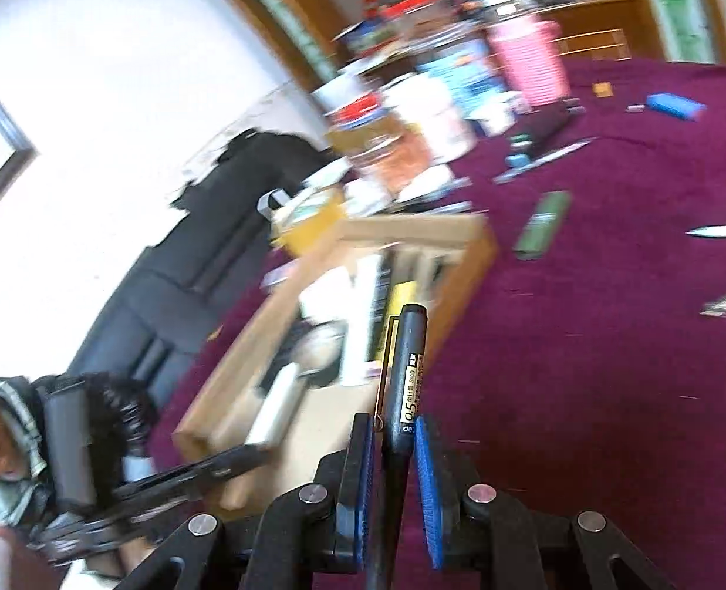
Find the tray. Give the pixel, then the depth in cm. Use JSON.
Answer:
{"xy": [470, 242], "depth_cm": 25.3}

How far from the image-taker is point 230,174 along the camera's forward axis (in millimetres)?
1350

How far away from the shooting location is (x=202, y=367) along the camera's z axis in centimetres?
46.9

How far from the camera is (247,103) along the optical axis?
1.595 metres

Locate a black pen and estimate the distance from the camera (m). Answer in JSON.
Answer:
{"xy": [408, 376], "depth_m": 0.126}

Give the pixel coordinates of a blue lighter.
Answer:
(674, 105)

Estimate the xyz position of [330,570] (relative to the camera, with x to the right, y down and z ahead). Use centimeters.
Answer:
(-0.8, 6.1, 6.3)

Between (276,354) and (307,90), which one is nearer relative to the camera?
(276,354)

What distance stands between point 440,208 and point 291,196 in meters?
1.181

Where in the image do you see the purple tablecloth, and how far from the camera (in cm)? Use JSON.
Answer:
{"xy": [628, 394], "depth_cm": 15.5}

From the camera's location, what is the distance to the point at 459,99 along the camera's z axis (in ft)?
1.503

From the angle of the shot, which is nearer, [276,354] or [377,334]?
[377,334]

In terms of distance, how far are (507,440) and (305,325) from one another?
0.228 meters

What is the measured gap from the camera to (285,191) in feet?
4.756

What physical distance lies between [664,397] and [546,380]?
7.6 cm

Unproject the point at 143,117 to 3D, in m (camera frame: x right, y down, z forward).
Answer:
(-0.997, -0.822, 1.263)

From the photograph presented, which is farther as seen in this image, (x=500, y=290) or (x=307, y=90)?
(x=307, y=90)

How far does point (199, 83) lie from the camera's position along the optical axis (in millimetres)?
1412

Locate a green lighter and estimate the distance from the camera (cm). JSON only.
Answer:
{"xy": [542, 223], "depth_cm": 26.8}

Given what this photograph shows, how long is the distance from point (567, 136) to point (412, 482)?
0.407 meters

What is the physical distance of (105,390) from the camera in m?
0.636

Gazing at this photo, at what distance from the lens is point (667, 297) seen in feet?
0.567
